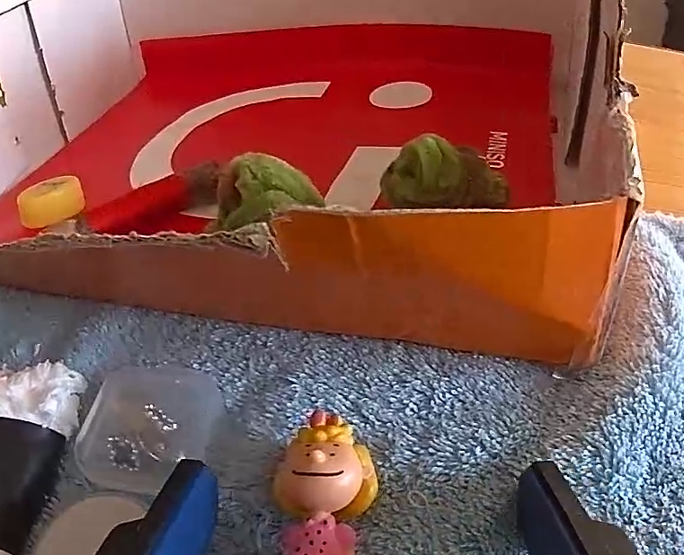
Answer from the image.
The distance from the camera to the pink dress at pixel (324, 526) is 4 in.
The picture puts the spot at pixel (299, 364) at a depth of 6 in.
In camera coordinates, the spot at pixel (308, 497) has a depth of 4 in.
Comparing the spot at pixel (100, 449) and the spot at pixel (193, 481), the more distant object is the spot at pixel (100, 449).
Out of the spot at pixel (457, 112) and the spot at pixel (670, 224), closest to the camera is the spot at pixel (670, 224).
